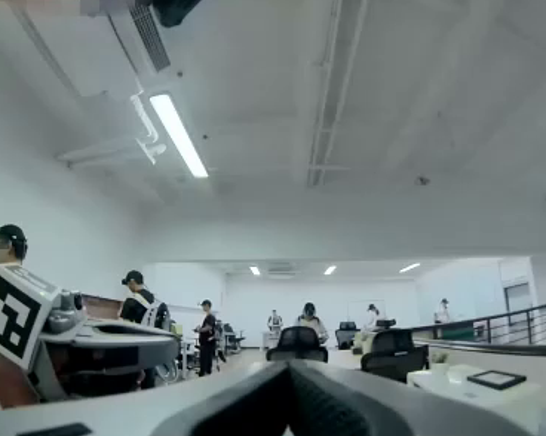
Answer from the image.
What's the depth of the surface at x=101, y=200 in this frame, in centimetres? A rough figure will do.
Estimated at 297 centimetres.

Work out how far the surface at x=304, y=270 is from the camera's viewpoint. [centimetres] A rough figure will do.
Roughly 483 centimetres from the viewpoint.

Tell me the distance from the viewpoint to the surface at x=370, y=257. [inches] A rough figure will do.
Approximately 130 inches.

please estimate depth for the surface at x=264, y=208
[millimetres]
Somewhere near 3712 millimetres.

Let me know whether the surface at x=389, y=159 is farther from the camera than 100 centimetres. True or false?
True.

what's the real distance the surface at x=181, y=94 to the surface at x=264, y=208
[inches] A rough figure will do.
roughly 82 inches

